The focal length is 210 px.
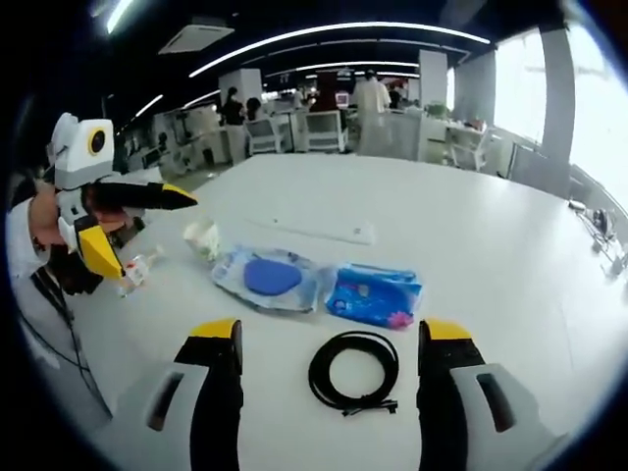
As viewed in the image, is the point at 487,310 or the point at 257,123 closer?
the point at 487,310

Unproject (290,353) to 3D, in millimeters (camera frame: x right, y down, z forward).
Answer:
(-45, 166, 238)

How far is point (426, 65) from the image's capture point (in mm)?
3578

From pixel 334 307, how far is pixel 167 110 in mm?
6122

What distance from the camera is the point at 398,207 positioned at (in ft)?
1.70

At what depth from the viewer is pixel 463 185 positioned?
626 mm

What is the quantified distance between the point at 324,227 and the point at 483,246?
0.37 m

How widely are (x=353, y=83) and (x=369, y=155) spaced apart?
2.14 meters

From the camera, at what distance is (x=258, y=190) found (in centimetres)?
67.0

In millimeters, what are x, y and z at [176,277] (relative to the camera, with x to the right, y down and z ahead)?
(-321, 104, 356)

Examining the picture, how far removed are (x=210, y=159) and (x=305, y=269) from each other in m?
4.78

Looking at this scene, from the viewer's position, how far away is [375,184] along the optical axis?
2.099ft

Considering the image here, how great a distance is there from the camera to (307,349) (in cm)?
24.2

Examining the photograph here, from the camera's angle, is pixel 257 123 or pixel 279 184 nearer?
pixel 279 184

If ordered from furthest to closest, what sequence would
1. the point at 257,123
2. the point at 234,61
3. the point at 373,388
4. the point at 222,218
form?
the point at 234,61
the point at 257,123
the point at 222,218
the point at 373,388

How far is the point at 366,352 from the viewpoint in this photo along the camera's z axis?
0.23m

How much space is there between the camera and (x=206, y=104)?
167.66 inches
